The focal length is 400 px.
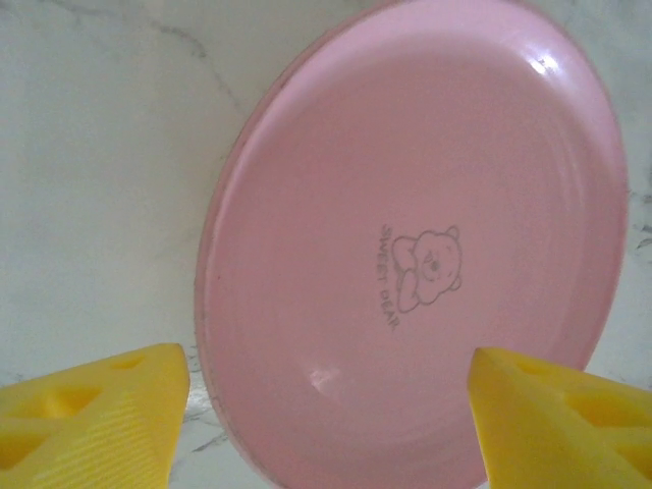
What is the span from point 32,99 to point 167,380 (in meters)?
0.098

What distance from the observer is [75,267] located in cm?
13.3

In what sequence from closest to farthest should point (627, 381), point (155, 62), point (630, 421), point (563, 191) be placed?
point (630, 421) < point (155, 62) < point (563, 191) < point (627, 381)

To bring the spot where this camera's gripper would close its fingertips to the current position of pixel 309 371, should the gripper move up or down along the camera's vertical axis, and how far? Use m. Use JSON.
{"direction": "down", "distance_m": 0.023}

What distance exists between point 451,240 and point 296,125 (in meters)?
0.090

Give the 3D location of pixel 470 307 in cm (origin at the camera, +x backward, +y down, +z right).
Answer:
(-19.4, 3.1, 7.1)

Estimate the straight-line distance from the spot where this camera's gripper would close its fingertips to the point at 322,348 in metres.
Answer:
0.069

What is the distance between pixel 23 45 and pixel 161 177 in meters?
0.053

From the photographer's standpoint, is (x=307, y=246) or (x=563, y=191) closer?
(x=307, y=246)

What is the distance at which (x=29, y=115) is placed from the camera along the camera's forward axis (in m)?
0.120

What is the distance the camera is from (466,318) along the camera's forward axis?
19.4 centimetres

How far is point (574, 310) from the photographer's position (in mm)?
198

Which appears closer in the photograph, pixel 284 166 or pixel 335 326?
pixel 284 166

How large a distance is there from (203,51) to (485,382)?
13.1 cm

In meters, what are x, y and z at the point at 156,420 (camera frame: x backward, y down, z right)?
(-0.080, 0.036, -0.034)

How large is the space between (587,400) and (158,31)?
15.1 cm

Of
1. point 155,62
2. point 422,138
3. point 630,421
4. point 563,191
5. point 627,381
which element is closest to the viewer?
point 630,421

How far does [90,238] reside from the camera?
0.133m

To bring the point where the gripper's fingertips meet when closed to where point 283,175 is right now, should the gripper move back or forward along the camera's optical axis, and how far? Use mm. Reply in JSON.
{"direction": "forward", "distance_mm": 47}

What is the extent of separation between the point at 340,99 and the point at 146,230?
0.083 meters

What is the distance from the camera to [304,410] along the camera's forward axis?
0.163m

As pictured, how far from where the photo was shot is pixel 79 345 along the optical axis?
0.454ft

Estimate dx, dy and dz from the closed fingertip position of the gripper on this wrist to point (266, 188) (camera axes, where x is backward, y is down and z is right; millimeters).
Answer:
(-45, -49, -21)

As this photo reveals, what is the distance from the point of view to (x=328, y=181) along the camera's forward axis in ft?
0.491

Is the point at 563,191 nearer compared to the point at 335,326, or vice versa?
the point at 335,326

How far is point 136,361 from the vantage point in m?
0.082

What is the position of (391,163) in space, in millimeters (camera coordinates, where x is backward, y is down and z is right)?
(-158, -31, 27)
